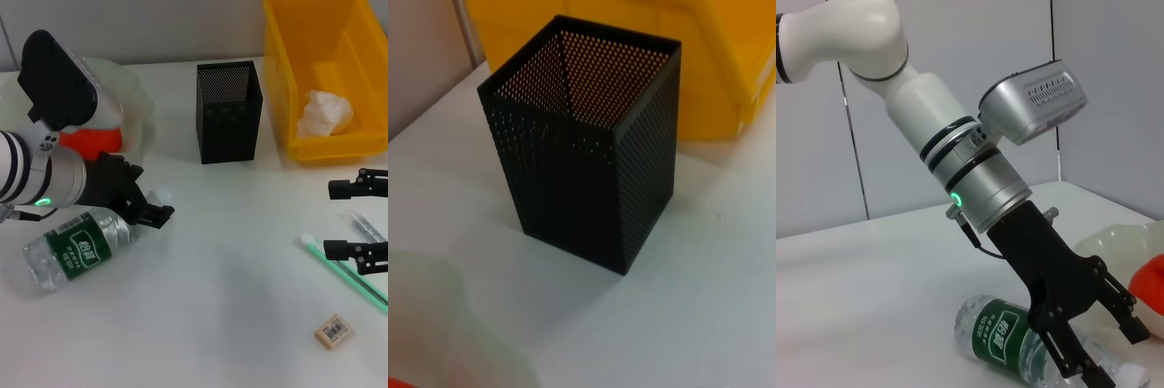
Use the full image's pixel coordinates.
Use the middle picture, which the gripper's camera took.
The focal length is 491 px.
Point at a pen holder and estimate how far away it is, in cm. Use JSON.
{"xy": [586, 179], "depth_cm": 23.0}
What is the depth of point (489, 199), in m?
0.33
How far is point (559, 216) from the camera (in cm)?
26.7
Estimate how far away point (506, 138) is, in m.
0.24
